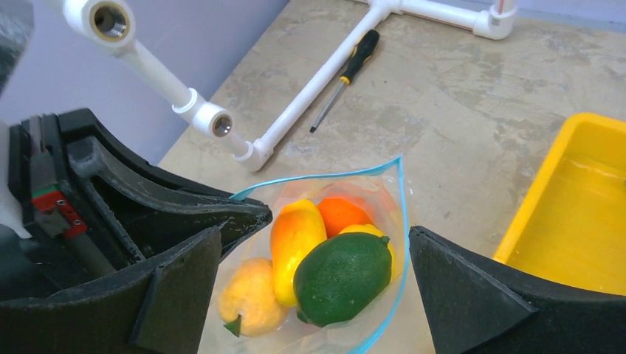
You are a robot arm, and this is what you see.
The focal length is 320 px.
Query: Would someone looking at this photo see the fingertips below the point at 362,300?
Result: no
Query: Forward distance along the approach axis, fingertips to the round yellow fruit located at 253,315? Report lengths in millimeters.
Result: 32 mm
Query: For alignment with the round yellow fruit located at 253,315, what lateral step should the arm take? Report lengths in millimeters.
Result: 60 mm left
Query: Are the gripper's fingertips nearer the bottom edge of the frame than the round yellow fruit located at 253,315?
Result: no
